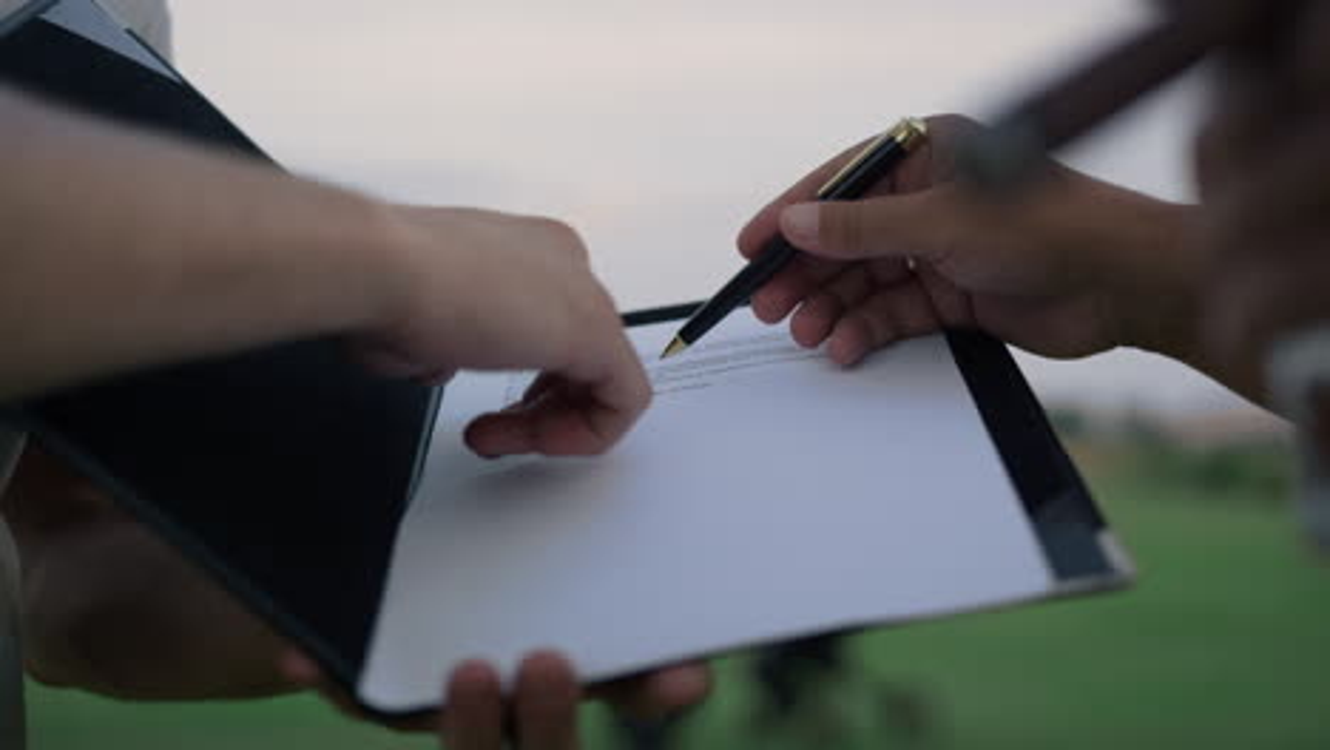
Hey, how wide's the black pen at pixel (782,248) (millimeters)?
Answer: 10 mm
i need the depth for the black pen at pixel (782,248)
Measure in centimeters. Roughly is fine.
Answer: 85 cm
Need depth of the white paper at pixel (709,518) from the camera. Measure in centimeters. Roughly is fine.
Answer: 69 cm
